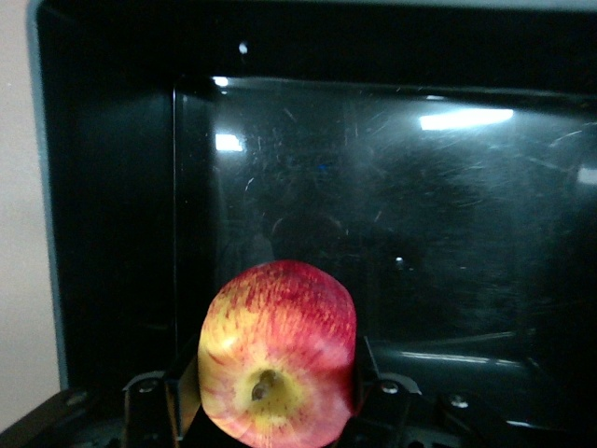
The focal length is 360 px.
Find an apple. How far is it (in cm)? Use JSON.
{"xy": [278, 355], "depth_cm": 12.5}
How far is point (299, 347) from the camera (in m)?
0.12
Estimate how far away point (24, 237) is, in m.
0.26
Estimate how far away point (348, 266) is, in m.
0.24
